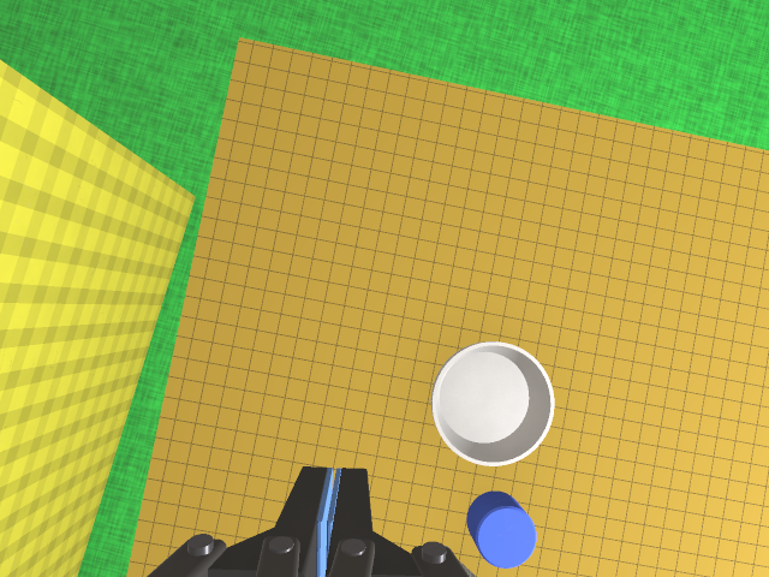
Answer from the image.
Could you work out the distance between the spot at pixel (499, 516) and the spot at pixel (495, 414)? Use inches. Roughly 2.3 in.
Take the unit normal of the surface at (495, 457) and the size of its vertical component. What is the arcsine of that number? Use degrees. Roughly 10°.
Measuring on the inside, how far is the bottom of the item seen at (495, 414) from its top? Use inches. Roughly 0.9 in.
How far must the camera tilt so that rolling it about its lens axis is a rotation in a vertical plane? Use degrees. Roughly 86°.
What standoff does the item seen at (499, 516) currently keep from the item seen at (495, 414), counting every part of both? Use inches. Roughly 0.9 in.
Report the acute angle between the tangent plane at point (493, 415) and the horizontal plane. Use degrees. Roughly 0°.
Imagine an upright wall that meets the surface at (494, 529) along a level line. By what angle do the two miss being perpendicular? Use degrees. Roughly 0°.
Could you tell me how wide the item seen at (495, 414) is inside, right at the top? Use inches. Roughly 2.6 in.
